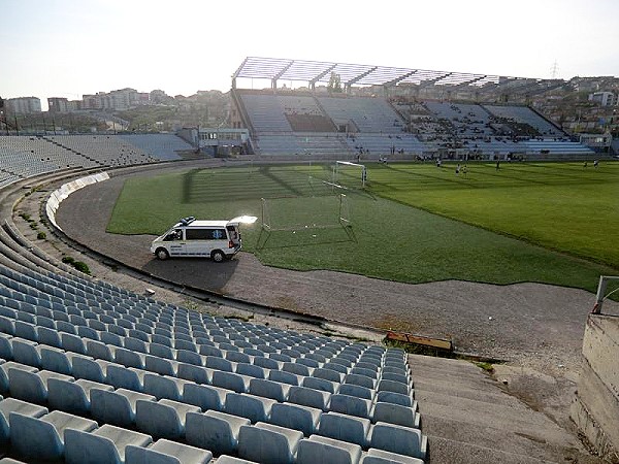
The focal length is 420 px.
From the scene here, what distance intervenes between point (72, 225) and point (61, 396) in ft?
74.2

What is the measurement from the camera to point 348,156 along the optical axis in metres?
68.2

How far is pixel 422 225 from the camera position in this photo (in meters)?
24.8

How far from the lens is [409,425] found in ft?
17.0

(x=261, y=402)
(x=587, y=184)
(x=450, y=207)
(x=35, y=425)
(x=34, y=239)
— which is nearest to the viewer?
(x=35, y=425)

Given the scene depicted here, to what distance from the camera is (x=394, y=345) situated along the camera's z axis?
11.1 meters

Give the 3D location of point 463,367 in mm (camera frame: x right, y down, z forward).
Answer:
(3535, 3110, 9664)

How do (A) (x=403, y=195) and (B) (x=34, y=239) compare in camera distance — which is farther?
(A) (x=403, y=195)

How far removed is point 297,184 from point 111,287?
29.0 meters

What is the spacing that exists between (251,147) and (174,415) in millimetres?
66938

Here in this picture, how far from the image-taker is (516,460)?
206 inches

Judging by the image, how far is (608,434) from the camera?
5.93 meters

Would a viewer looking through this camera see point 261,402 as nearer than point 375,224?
Yes

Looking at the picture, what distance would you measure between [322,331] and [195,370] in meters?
6.61

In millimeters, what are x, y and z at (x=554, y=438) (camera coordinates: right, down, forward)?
(3610, 3047, 6211)

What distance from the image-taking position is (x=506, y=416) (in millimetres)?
6832

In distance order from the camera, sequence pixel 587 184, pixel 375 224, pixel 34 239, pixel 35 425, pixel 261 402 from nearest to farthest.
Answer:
pixel 35 425
pixel 261 402
pixel 34 239
pixel 375 224
pixel 587 184

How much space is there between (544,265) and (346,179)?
1139 inches

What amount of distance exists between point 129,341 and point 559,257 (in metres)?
18.3

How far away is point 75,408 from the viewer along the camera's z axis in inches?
170

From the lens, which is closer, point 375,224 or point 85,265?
point 85,265

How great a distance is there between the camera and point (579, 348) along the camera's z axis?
36.3 ft

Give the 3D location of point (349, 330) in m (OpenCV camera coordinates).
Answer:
(1.14, 2.82, 12.05)
